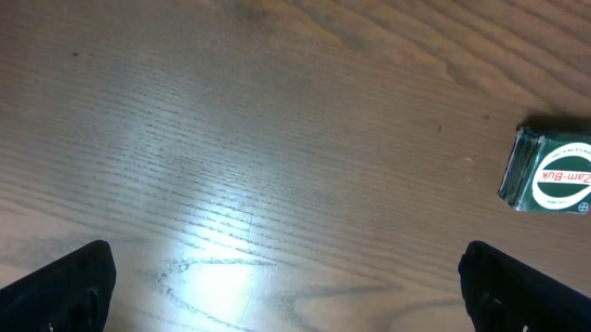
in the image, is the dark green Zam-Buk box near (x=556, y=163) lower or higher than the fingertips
Higher.
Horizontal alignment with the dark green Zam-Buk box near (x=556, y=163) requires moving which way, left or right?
Right.
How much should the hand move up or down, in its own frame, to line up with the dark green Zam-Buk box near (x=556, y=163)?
58 mm down.
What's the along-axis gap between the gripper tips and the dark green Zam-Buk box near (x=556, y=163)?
153 mm.
